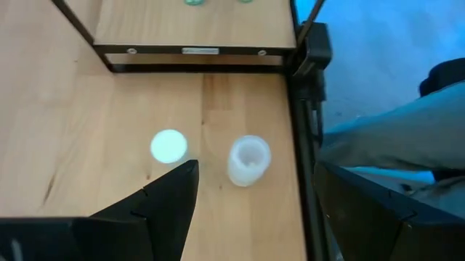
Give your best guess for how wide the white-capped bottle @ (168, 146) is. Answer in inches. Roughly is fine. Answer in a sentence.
A grasp on the white-capped bottle @ (168, 146) requires a jaw opening of about 1 inch.
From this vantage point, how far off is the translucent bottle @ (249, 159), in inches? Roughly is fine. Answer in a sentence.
The range from the camera to the translucent bottle @ (249, 159) is 7 inches.
